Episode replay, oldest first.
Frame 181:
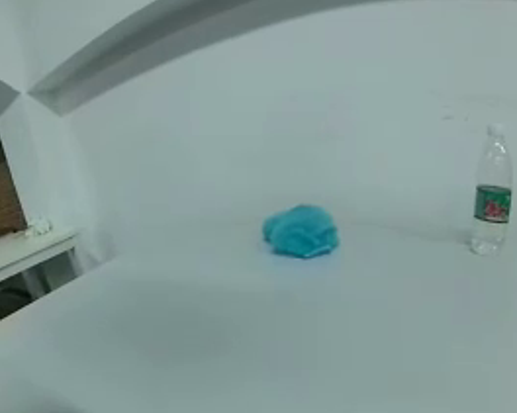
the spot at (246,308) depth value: 39.9 centimetres
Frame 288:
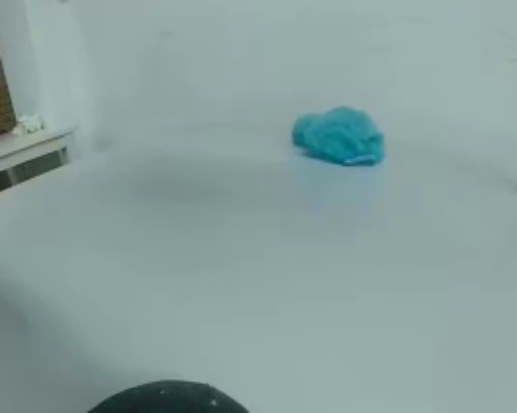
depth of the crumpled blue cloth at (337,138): 49.0 centimetres
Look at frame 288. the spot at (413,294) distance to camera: 20.0 centimetres
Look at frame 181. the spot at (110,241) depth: 140.3 centimetres
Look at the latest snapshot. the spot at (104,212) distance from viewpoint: 30.1 centimetres
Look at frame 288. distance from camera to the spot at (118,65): 112.6 centimetres
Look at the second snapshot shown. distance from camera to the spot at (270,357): 14.2 centimetres
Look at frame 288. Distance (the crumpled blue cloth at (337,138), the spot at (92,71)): 118.4 centimetres
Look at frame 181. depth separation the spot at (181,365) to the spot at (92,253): 118.6 centimetres
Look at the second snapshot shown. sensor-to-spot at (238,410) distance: 9.6 centimetres
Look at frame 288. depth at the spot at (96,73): 118.6 centimetres
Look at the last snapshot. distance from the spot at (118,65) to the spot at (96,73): 14.6 centimetres
